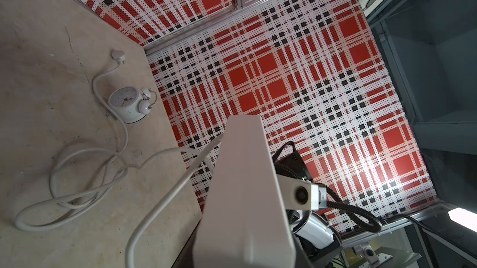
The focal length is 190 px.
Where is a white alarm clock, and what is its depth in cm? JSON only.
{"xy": [131, 101], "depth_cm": 46.8}
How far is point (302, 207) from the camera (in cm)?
25.2
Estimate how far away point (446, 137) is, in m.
2.238
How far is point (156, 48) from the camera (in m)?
0.854
